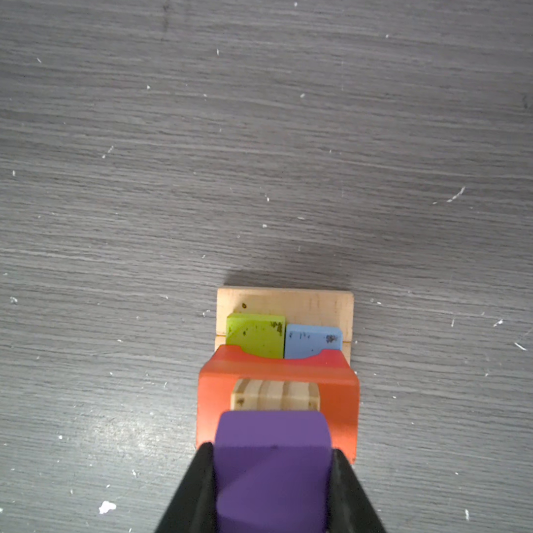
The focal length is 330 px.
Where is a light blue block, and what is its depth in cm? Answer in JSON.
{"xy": [312, 341], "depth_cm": 16.3}
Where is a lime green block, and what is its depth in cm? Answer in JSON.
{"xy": [255, 335], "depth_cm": 16.4}
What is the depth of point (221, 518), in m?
0.078
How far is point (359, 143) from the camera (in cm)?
18.5
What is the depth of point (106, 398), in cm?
20.2
